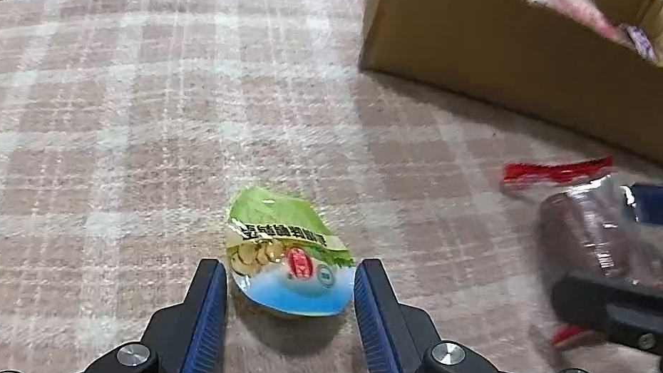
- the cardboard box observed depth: 17.7 cm.
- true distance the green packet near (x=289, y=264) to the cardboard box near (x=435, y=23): 12.3 cm.
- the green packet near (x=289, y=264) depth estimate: 11.7 cm.
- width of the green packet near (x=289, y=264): 3.7 cm.
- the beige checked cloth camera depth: 14.0 cm.
